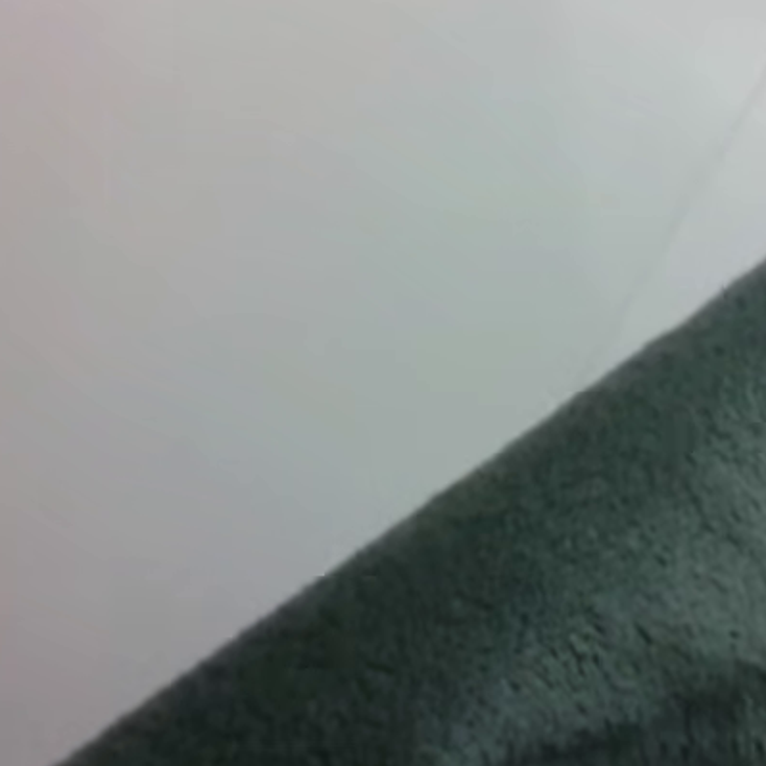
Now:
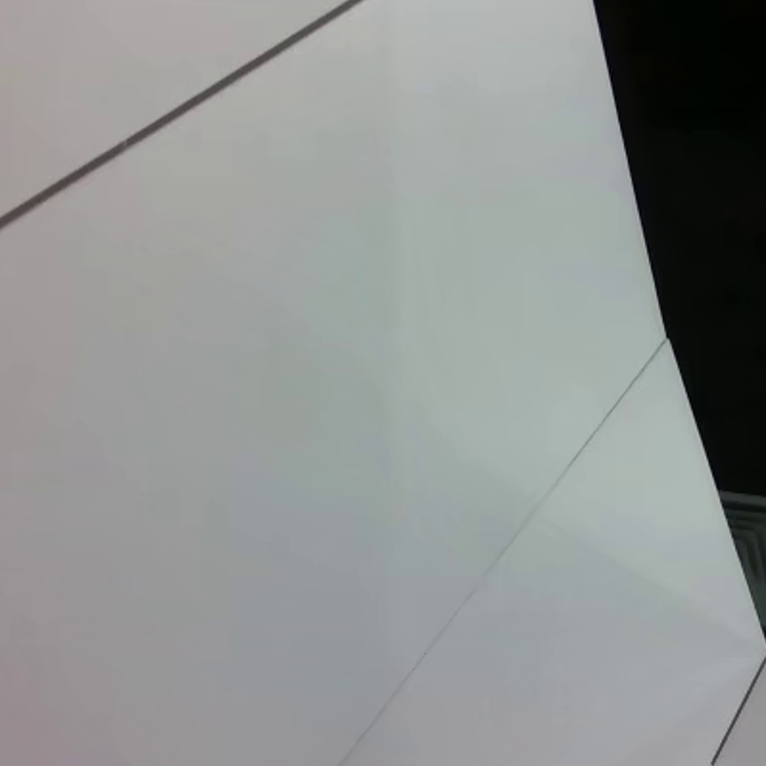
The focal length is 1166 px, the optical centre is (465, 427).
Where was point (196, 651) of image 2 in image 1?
[405, 297]
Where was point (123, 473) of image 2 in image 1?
[297, 115]
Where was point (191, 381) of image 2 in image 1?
[345, 6]
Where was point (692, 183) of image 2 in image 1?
out of view
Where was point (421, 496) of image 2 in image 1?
[611, 118]
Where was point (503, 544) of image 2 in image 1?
[708, 165]
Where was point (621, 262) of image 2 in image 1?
out of view
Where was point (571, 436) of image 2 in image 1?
out of view
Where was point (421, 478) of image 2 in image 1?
[608, 98]
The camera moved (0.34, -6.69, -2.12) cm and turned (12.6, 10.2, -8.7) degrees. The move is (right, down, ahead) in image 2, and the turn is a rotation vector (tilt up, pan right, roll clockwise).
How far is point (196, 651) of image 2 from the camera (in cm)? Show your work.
Same point in image 1: (405, 297)
Lens distortion: small
Without the rotation = (405, 297) rotated by (-12.6, -10.2, 8.7) degrees = (194, 530)
Disparity in y = 530 − 651 = -121 px
Pixels from centre = 530 − 427 = 103 px
Depth = (focal length × move down − pixels from centre × move ahead) ÷ disparity = (1166 × (-6.69) − 103 × (-2.12)) ÷ (-121) = (-7800.54 − (-218.36)) ÷ (-121) = -7582.18 ÷ (-121) = 62.7 cm
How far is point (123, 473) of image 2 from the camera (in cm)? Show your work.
Same point in image 1: (297, 115)
Lens distortion: small
Without the rotation = (297, 115) rotated by (-12.6, -10.2, 8.7) degrees = (118, 334)
Disparity in y = 334 − 473 = -139 px
Pixels from centre = 334 − 427 = -93 px
Depth = (focal length × move down − pixels from centre × move ahead) ÷ disparity = (1166 × (-6.69) − (-93) × (-2.12)) ÷ (-139) = (-7800.54 − 197.16) ÷ (-139) = -7997.7 ÷ (-139) = 57.5 cm
